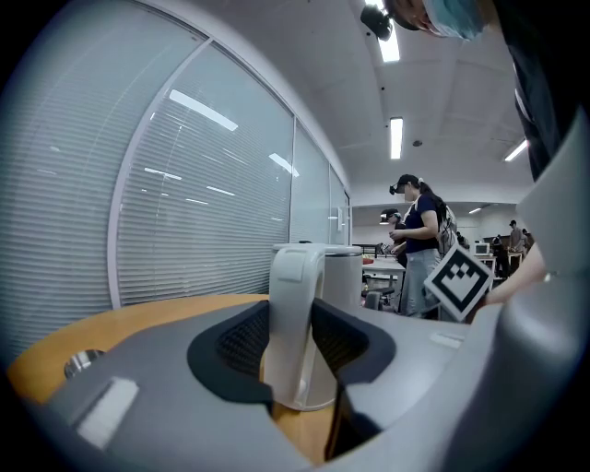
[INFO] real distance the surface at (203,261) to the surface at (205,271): 0.051 metres
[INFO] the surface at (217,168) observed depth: 0.636 metres
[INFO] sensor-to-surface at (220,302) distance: 0.531 metres
